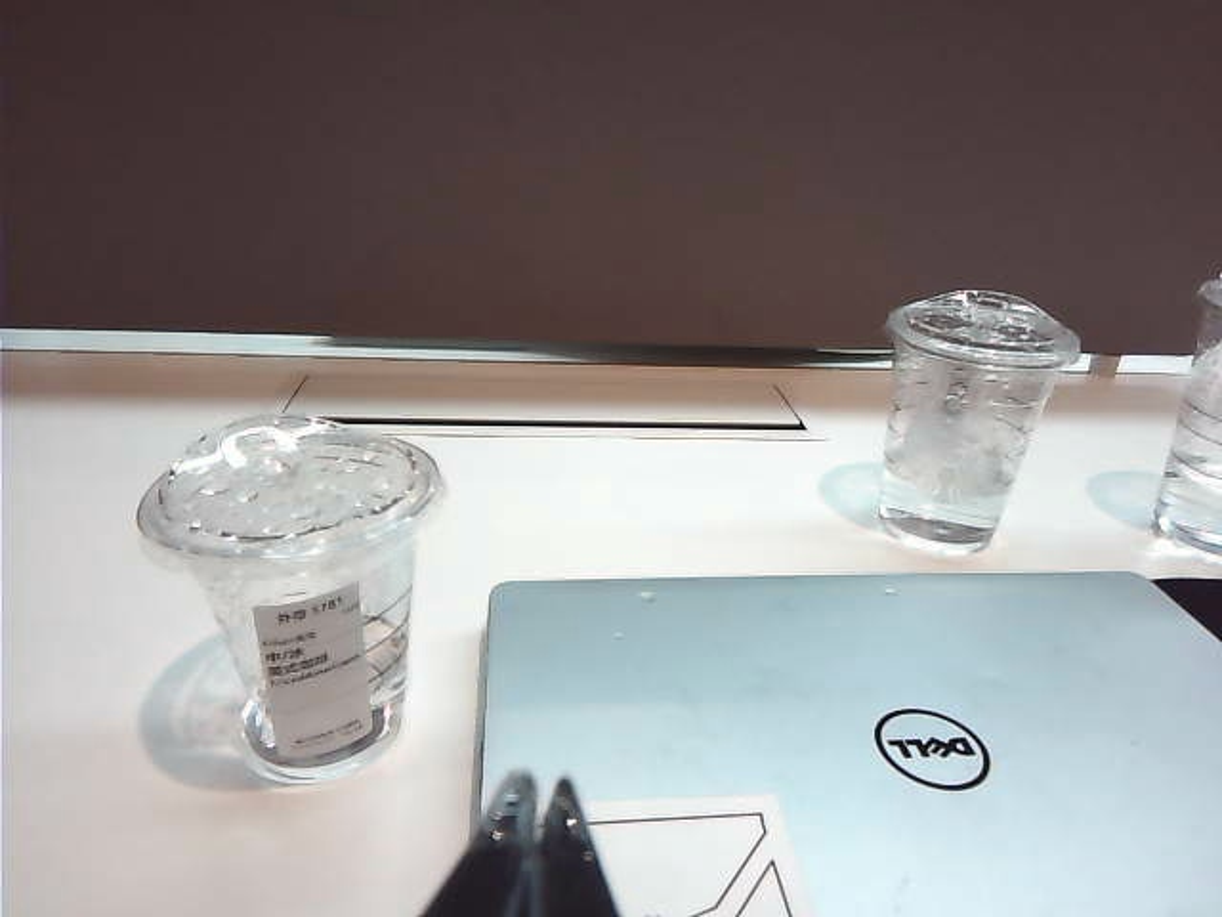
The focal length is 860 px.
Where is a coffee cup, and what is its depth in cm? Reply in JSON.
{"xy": [296, 595], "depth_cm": 27.2}
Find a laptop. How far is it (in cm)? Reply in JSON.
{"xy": [841, 734], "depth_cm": 32.5}
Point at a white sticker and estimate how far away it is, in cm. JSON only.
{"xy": [678, 862], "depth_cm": 27.0}
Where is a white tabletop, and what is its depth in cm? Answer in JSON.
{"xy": [115, 805], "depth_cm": 30.4}
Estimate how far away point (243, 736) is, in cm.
33.7
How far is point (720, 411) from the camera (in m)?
0.67
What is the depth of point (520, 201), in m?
0.68
